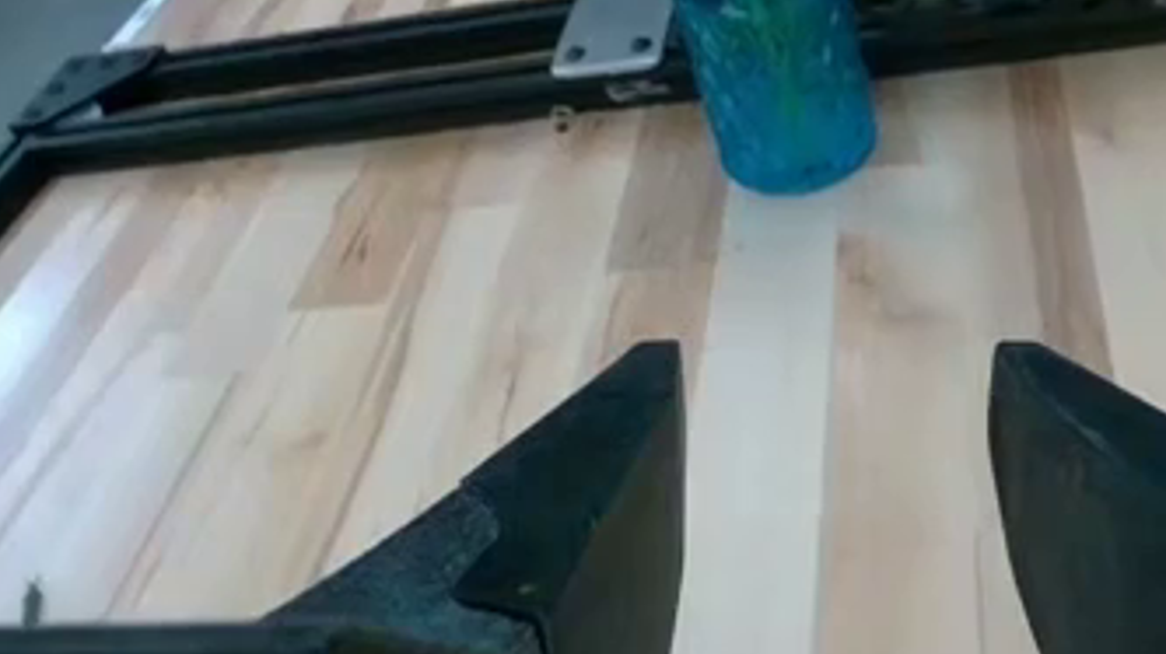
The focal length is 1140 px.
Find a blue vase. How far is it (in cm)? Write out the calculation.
Position in the image: (765, 1)
Opposite edges: (692, 61), (853, 27)
Size in pixels = √((853 − 692)² + (61 − 27)²) = 165 px
Physical size ≈ 6.0 cm
Distance = focal length × physical size / size in pixels = 1140 × 6.0 / 165 = 41.5 cm
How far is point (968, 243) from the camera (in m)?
0.40
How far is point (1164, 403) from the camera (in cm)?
33.0
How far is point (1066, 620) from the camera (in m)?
0.09
